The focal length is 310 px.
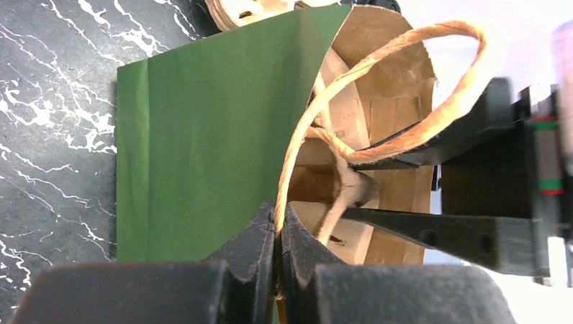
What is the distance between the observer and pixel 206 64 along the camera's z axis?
0.694 ft

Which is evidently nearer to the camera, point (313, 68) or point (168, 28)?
point (313, 68)

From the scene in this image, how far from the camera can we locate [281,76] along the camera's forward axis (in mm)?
162

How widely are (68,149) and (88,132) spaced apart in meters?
0.026

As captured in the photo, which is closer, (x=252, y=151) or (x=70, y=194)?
(x=252, y=151)

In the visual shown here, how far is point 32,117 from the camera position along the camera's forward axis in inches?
11.65

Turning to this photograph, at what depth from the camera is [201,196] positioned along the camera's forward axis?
21.0 centimetres

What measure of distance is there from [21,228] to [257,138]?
0.279 meters

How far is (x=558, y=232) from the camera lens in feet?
0.381

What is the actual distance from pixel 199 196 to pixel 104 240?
0.196 m

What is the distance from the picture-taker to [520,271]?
0.380ft

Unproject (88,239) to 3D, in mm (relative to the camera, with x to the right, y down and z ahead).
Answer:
(-212, 83, 325)

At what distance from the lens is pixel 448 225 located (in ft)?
0.475

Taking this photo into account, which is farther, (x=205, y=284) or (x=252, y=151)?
(x=252, y=151)

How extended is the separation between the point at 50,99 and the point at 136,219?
0.151 metres

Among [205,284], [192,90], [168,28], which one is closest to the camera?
[205,284]

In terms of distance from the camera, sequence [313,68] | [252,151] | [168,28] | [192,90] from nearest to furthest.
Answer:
[313,68] < [252,151] < [192,90] < [168,28]

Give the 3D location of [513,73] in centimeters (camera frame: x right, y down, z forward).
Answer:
(43.7, -17.0, 60.2)

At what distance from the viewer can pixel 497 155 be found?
0.454 ft

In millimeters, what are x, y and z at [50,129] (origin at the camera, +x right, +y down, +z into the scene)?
(-236, -32, 304)

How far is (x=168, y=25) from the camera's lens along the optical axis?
36.9 cm

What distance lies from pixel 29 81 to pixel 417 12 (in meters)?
0.634

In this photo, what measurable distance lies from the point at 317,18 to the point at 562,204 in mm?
130
